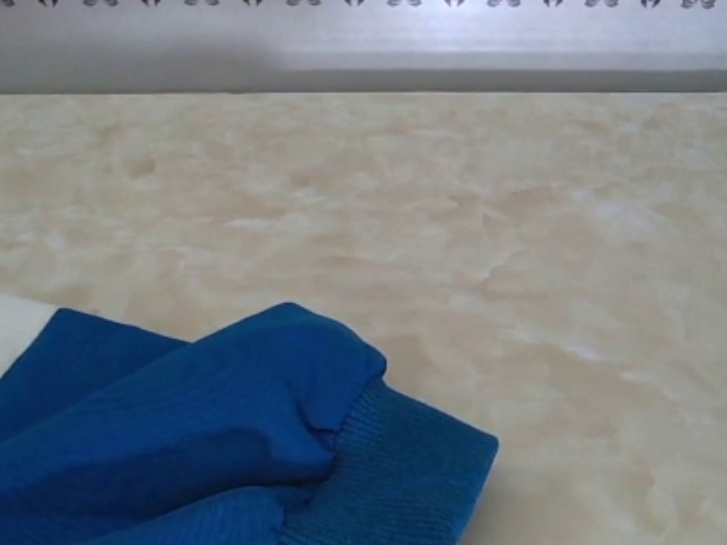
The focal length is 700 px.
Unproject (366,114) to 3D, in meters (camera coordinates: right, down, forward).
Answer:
(0.002, -0.087, 0.398)

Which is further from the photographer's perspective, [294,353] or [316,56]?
[316,56]

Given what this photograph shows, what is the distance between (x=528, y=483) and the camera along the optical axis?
0.207 m

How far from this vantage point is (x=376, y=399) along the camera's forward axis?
194mm

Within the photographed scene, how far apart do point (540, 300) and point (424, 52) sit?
229mm

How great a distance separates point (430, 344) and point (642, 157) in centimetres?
18.0

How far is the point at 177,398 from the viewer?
0.187 metres

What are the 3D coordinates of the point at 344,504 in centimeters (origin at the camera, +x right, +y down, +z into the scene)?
(-0.5, 5.7, 16.8)

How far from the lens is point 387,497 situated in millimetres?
170

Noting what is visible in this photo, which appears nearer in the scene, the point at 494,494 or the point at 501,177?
the point at 494,494

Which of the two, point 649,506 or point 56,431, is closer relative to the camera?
point 56,431

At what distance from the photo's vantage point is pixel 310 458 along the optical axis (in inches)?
7.02

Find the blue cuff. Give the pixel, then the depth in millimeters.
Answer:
(380, 508), 167 millimeters

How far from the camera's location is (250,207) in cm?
32.8

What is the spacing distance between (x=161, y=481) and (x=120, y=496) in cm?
1.1

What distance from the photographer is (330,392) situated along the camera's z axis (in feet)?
0.627

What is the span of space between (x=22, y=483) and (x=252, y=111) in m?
0.271

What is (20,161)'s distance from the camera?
362 mm
